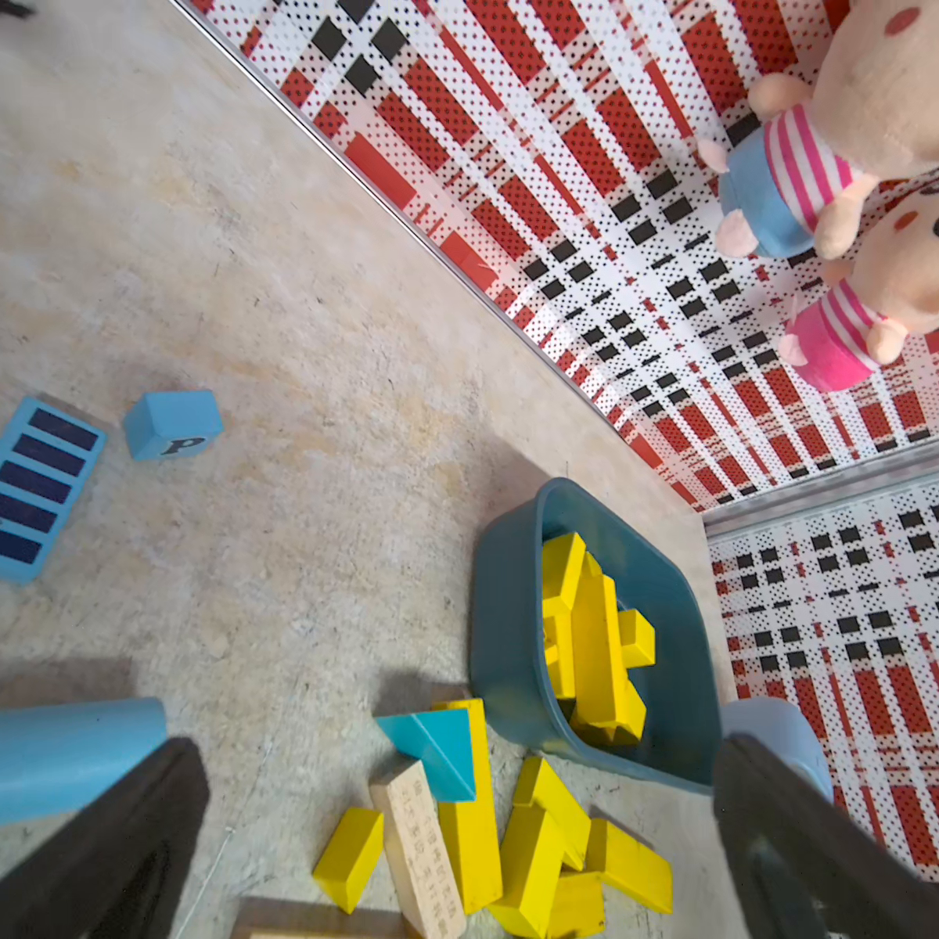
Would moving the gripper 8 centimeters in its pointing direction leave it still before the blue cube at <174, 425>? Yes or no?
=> yes
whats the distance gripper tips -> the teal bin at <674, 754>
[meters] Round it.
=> approx. 0.41 meters
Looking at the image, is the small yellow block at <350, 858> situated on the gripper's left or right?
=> left
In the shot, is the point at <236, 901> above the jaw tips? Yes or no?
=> no
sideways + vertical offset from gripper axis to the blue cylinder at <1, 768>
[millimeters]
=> 126 millimeters to the left; 49 millimeters down
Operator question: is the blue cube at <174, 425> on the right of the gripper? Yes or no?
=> no
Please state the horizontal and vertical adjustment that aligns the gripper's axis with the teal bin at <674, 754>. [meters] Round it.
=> 0.18 meters to the right; 0.30 meters down
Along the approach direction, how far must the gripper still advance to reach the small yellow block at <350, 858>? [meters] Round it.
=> approx. 0.06 meters
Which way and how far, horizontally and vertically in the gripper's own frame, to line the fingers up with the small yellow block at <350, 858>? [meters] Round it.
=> 0.04 meters to the left; 0.15 meters down
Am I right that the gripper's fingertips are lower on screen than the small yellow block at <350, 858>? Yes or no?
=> no
